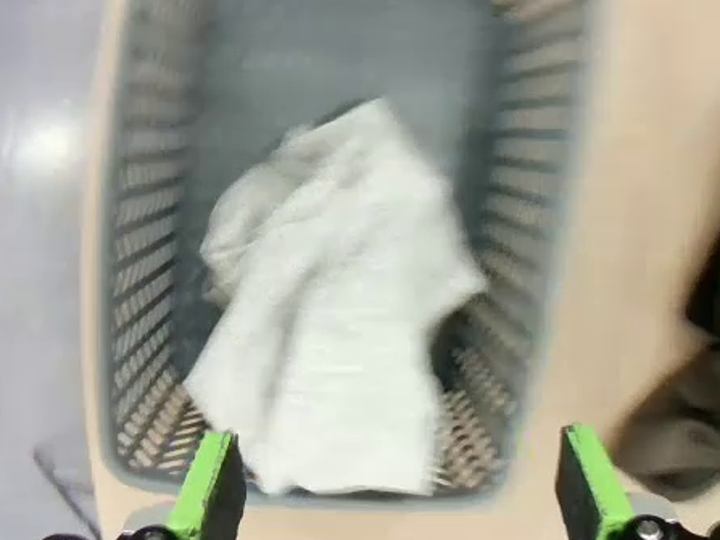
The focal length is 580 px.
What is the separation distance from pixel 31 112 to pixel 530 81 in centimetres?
124.2

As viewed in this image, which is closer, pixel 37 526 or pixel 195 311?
pixel 195 311

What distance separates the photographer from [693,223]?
40.2 cm

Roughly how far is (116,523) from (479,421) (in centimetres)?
31.9

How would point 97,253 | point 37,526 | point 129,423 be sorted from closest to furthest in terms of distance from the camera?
point 97,253 < point 129,423 < point 37,526

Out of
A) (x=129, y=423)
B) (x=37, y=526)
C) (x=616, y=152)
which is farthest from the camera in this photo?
(x=37, y=526)

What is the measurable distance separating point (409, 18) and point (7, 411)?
148.2cm

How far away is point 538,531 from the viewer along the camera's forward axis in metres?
0.459

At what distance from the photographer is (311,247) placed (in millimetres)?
277

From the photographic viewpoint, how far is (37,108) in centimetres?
116.9

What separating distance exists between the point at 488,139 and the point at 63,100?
3.745 feet

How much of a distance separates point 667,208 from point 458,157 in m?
0.172

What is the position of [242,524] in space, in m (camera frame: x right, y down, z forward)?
(-0.097, 0.208, 0.439)

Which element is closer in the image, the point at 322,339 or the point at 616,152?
the point at 322,339

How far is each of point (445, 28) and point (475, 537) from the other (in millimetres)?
402

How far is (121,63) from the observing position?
0.778 ft

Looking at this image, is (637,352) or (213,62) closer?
(213,62)

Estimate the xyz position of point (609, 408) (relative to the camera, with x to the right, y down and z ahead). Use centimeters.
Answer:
(20.2, 11.4, 43.5)

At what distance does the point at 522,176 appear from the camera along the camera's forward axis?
31.9 centimetres

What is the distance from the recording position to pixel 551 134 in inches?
11.12

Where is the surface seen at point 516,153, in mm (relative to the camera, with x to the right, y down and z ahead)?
(92, -68, 330)

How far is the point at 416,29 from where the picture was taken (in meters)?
0.354

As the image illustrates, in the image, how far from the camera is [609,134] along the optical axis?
0.381 meters
